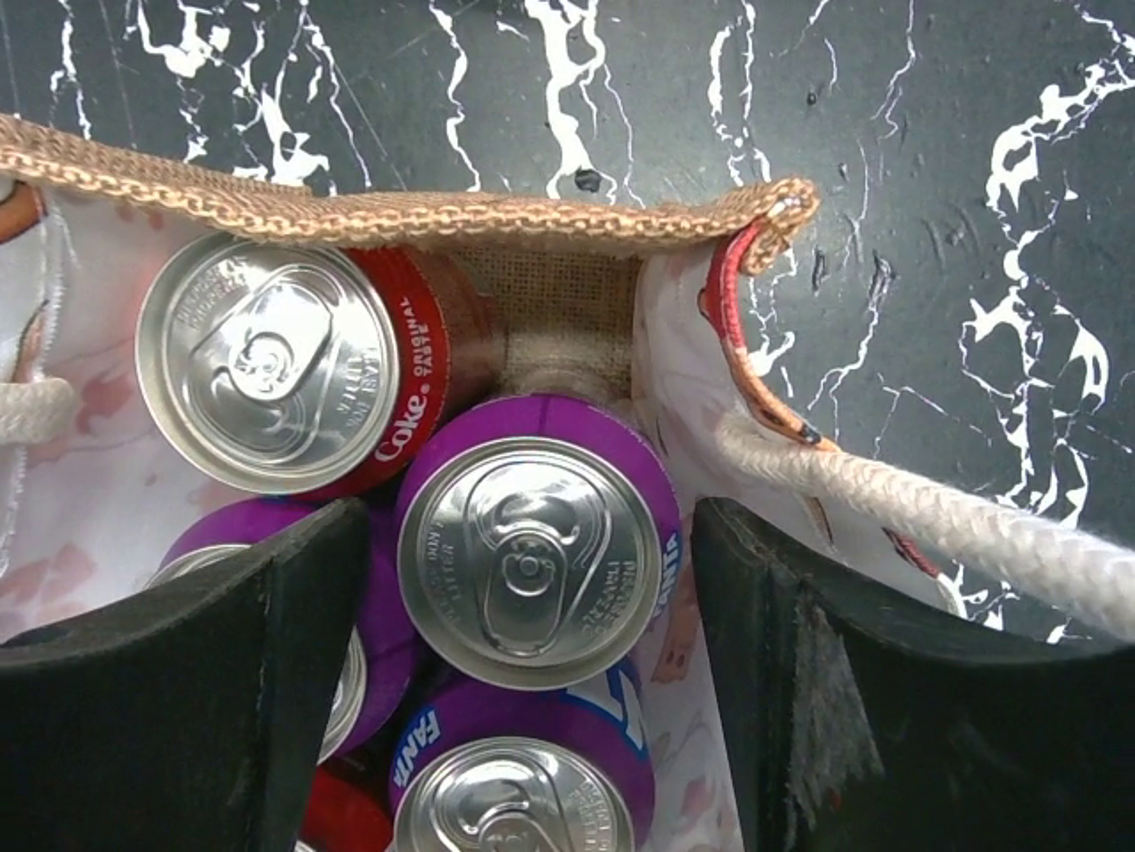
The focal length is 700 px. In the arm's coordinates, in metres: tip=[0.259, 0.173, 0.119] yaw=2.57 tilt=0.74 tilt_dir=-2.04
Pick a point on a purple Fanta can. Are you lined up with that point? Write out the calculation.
Purple Fanta can: at (499, 767)
Spot straight below the gripper: (530, 511)
Offset right in the image ≈ -0.006 m
Offset up in the image ≈ -0.056 m
Image right, in the arm's axes = (cos(yaw), sin(yaw)) = (cos(2.57), sin(2.57)) = (-0.841, 0.541)
Image up, in the arm's axes = (-sin(yaw), cos(yaw)) = (-0.541, -0.841)
Move = offset right · image right + offset up · image up = -0.006 · (-0.841, 0.541) + (-0.056) · (-0.541, -0.841) = (0.035, 0.044) m
New position = tip + move = (0.259, 0.173) + (0.035, 0.044) = (0.294, 0.217) m
Distance to move = √(0.035² + 0.044²) = 0.056 m
Lined up (within 0.02 m)? 0.056 ≥ 0.02, so no
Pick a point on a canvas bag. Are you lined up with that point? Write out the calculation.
Canvas bag: at (616, 291)
Spot straight below the gripper: (530, 511)
Offset right in the image ≈ 0.017 m
Offset up in the image ≈ 0.050 m
Image right, in the arm's axes = (cos(yaw), sin(yaw)) = (cos(2.57), sin(2.57)) = (-0.841, 0.541)
Image up, in the arm's axes = (-sin(yaw), cos(yaw)) = (-0.541, -0.841)
Move = offset right · image right + offset up · image up = 0.017 · (-0.841, 0.541) + 0.050 · (-0.541, -0.841) = (-0.041, -0.033) m
New position = tip + move = (0.259, 0.173) + (-0.041, -0.033) = (0.218, 0.140) m
Distance to move = √((-0.041)² + (-0.033)²) = 0.053 m
Lined up (within 0.02 m)? 0.053 ≥ 0.02, so no
